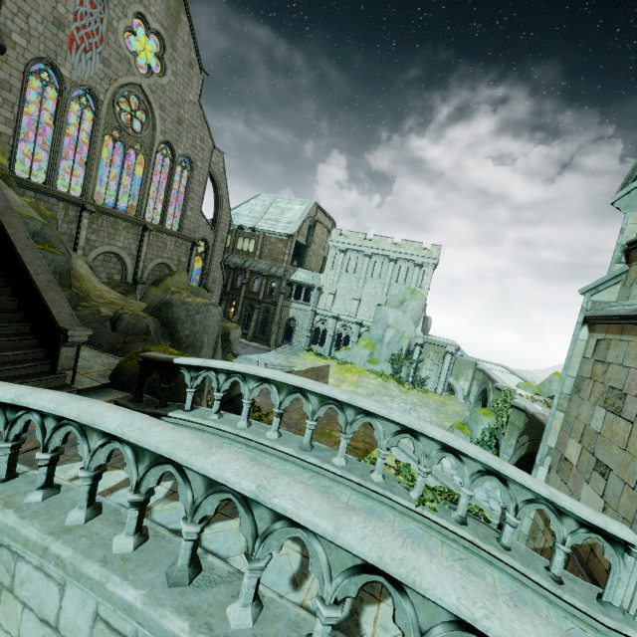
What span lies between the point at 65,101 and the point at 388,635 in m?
28.0

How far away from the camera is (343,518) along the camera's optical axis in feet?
8.00

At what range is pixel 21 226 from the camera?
26.7 ft

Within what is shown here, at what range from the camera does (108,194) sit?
105 ft

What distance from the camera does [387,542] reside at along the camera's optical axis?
2316mm

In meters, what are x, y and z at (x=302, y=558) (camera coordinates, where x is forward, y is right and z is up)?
(3.77, -0.19, -2.84)

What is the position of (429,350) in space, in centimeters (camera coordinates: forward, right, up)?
(3762, 1311, -382)

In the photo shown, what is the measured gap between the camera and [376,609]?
3402mm

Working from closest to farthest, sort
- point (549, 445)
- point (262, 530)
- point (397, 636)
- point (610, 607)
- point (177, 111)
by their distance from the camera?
point (262, 530), point (397, 636), point (610, 607), point (549, 445), point (177, 111)

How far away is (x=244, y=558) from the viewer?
2.65m

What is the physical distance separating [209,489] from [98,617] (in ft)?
5.66

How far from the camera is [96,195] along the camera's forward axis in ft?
106

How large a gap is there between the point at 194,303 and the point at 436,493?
10.4 meters

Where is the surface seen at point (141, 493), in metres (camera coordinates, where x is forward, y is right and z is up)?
(3.10, -1.72, -1.70)

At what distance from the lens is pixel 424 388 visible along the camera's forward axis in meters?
37.3

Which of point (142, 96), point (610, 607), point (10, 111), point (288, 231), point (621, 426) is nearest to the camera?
point (610, 607)

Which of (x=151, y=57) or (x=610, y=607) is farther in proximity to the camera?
(x=151, y=57)

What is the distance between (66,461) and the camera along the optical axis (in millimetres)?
4949

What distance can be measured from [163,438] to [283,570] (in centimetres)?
210

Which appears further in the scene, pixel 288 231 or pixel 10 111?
pixel 288 231

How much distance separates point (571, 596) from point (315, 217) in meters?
45.5

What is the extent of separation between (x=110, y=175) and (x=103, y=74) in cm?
1597

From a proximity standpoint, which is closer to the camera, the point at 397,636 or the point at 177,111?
the point at 397,636
